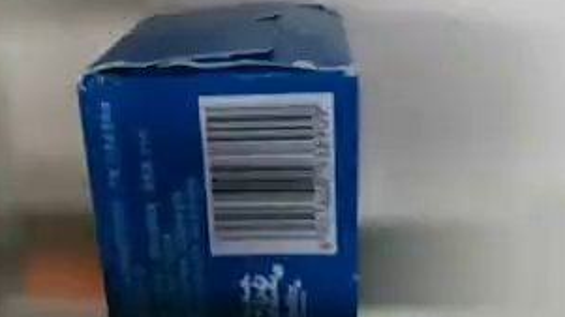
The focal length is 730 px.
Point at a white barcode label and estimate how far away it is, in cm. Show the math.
Position in the image: (269, 177)
Opposite edges: (205, 177), (335, 173)
Apparent size = sqrt((335 - 205)**2 + (177 - 173)**2) = 130 px
Physical size ~ 2.5 cm
Distance from the camera = focal length * physical size / apparent size = 730 * 2.5 / 130 = 14.0 cm
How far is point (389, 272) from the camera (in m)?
0.214
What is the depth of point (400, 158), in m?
0.203
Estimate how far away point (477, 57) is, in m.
0.192
